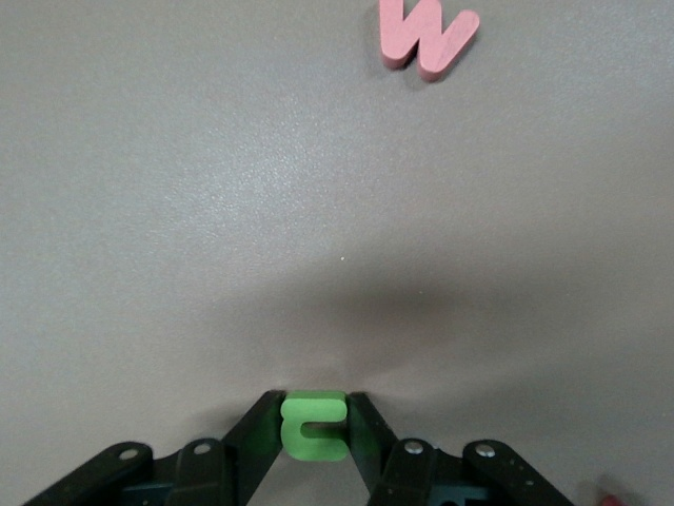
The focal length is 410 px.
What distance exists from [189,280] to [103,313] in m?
0.035

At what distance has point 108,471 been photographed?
9.9cm

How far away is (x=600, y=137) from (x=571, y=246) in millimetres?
40

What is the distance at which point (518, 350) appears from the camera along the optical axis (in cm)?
14.8

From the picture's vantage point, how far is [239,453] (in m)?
0.113

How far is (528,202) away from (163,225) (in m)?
0.132

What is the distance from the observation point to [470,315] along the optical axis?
0.486 ft

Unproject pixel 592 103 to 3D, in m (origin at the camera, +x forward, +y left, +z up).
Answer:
(0.143, -0.089, 0.054)

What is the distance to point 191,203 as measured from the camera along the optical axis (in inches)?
5.86

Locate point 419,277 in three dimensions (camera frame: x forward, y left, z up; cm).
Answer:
(14.8, -2.9, -0.7)

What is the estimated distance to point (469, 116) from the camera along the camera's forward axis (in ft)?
0.473

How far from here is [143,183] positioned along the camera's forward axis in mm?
149

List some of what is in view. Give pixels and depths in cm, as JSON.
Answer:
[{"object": "green letter", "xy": [315, 449], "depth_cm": 14.5}]

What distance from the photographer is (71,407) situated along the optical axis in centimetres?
15.4

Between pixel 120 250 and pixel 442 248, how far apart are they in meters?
0.118
